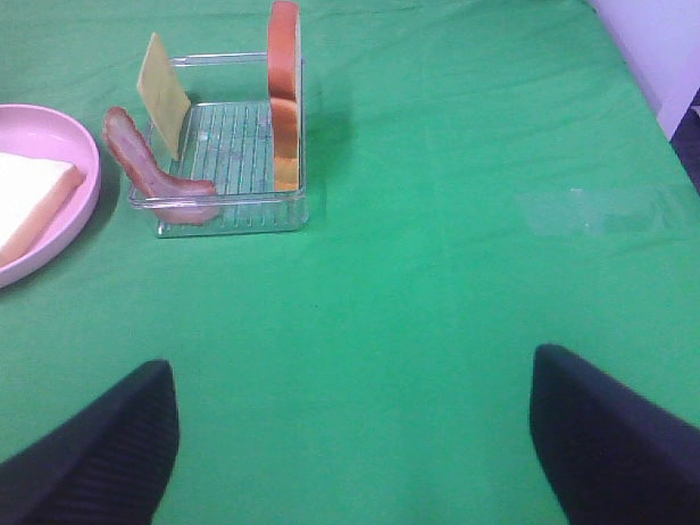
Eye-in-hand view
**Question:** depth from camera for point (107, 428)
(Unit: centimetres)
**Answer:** 8.9 centimetres

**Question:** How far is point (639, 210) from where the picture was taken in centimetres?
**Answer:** 46.5 centimetres

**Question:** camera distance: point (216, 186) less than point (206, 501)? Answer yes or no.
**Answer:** no

